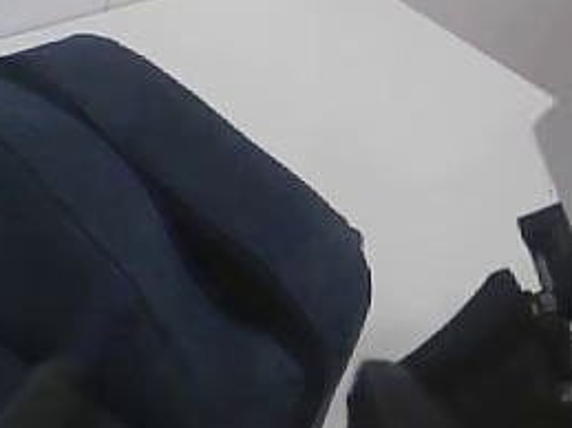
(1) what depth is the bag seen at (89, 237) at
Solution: About 38.4 centimetres.
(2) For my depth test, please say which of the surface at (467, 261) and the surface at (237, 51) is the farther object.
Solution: The surface at (237, 51).
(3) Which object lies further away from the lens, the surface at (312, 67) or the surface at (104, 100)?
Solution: The surface at (312, 67).
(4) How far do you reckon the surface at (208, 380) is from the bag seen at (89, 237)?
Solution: About 6.6 centimetres.
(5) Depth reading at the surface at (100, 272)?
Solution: About 38.3 centimetres.
